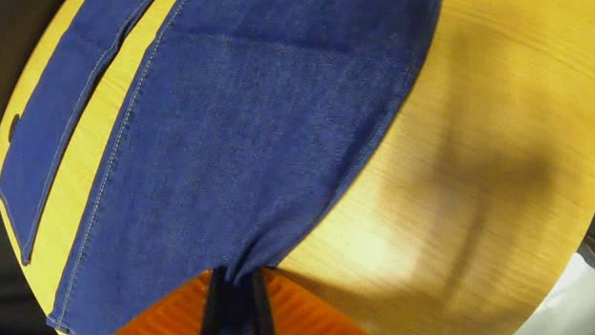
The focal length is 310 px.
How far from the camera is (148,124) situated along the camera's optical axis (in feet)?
0.631

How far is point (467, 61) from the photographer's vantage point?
128mm

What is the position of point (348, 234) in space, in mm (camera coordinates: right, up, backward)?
(25, -35, -139)

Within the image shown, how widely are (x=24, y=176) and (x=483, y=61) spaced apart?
1.560 ft

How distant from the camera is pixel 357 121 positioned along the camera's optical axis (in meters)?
0.141

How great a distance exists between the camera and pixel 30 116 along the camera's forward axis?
11.51 inches

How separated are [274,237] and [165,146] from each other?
100mm

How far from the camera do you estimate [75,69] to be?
0.866 ft

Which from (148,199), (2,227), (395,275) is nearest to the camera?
(395,275)

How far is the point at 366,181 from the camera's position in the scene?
0.139 metres

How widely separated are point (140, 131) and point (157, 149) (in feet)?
0.085

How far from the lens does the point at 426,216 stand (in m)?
0.127

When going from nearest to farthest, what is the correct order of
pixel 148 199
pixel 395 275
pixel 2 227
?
pixel 395 275 → pixel 148 199 → pixel 2 227

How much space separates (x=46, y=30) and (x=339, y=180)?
24.50 inches

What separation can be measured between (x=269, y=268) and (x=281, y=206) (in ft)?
0.120

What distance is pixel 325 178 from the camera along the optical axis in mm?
142

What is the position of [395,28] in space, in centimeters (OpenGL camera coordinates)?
(5.6, 8.2, -14.2)

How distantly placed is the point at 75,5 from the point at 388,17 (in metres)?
0.514

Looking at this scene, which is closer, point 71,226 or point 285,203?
point 285,203

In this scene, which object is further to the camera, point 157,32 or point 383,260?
point 157,32

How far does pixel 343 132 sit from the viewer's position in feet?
0.467

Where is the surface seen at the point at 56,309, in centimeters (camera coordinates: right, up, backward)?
(-22.6, -16.9, -19.9)

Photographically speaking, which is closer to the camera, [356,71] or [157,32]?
[356,71]
